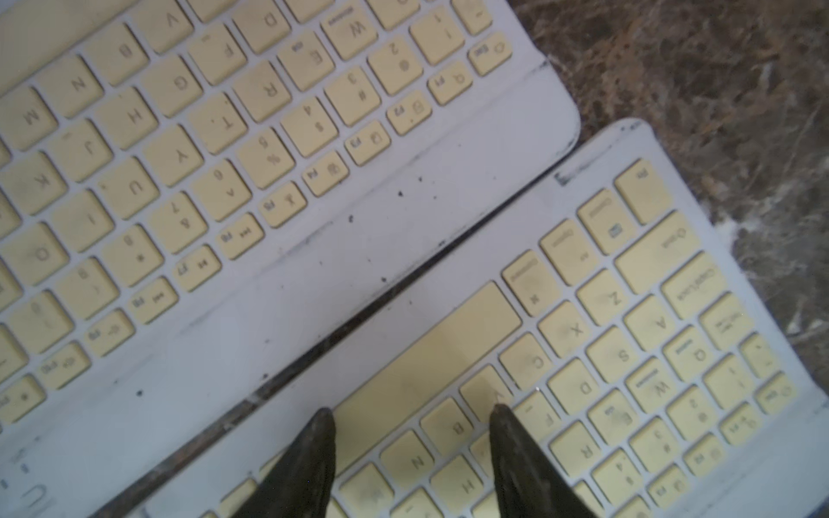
Prompt: Does the extended centerline of the gripper come within 4 centimeters of the keyboard near (591, 315)?
Response: no

Prompt: How far is the keyboard near (591, 315) in front of your fingers, counting only the gripper's forward direction in cm?
Response: 2.1

